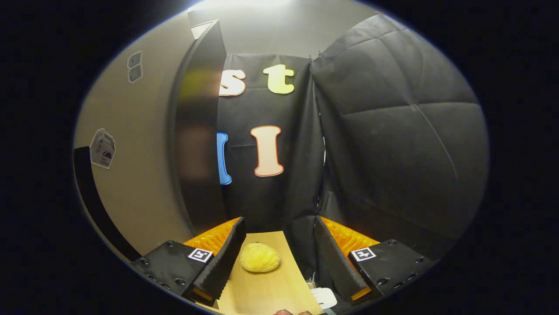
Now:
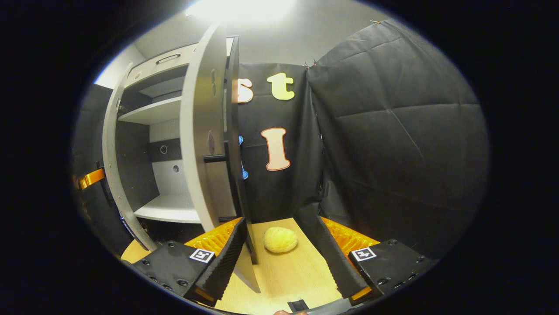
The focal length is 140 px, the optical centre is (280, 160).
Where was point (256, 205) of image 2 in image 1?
[241, 214]
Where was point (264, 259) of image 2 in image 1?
[239, 277]
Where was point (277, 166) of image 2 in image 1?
[268, 172]
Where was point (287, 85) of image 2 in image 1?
[286, 77]
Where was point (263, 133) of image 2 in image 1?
[253, 131]
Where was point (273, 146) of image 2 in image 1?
[264, 148]
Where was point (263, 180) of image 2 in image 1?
[250, 187]
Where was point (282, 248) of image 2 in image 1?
[259, 269]
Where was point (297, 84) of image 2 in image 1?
[298, 77]
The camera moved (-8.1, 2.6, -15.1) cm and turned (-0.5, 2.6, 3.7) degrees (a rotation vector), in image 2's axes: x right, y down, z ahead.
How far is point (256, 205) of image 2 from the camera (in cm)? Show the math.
Match in image 1: (241, 214)
Lens distortion: too large to triangulate
Depth ~ 91.8 cm
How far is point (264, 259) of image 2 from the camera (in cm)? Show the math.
Match in image 1: (239, 277)
Lens distortion: too large to triangulate
Depth ~ 53.4 cm
